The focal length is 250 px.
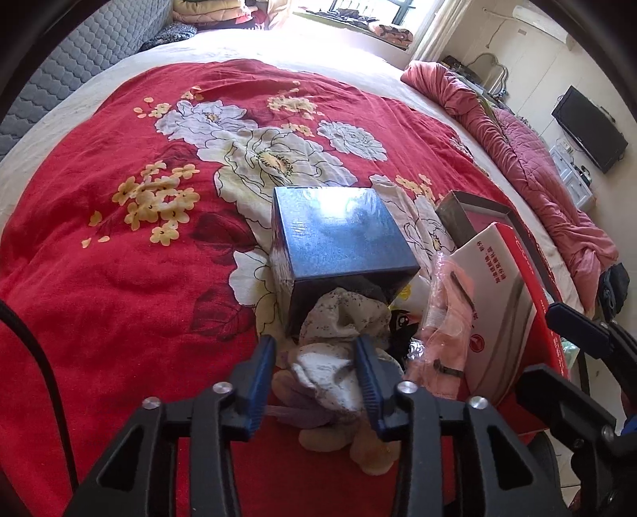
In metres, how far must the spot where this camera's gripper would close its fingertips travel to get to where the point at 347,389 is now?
0.036

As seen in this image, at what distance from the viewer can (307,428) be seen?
12.6cm

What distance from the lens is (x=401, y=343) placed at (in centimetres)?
15.7

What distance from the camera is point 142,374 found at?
0.376ft

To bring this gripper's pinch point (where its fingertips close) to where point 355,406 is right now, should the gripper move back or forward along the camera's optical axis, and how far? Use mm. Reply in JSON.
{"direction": "back", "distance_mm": 35}

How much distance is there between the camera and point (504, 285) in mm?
147

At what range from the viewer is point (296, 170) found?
0.788 ft

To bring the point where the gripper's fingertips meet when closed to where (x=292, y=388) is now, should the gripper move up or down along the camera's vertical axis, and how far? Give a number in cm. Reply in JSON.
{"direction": "down", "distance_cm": 2.9}

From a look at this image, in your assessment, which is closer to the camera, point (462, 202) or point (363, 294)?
point (363, 294)

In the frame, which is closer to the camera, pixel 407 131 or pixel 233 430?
pixel 233 430

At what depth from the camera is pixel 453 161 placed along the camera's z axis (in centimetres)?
39.5

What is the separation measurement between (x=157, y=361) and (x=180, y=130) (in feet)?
0.890

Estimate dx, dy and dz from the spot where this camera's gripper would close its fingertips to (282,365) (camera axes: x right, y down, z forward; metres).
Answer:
(-0.021, 0.021, 0.019)

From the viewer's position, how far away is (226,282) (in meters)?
0.166

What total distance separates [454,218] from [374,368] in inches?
10.05

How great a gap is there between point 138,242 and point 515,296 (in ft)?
0.958

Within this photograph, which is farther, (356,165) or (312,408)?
(356,165)

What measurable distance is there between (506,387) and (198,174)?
0.327 meters

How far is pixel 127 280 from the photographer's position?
13.4cm

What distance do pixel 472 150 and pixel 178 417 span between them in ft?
2.836

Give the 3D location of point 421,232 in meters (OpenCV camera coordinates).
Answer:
(0.114, -0.050, 0.245)

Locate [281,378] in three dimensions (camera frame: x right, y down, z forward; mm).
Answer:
(-21, 59, 136)

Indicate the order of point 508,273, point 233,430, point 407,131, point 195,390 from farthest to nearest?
point 407,131 > point 508,273 > point 195,390 > point 233,430

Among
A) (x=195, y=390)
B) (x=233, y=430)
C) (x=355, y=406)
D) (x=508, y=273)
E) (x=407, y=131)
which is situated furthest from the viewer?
(x=407, y=131)

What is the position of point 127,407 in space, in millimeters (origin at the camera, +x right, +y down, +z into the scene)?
(-118, 80, 102)

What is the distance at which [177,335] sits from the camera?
134mm

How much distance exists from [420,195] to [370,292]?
216mm
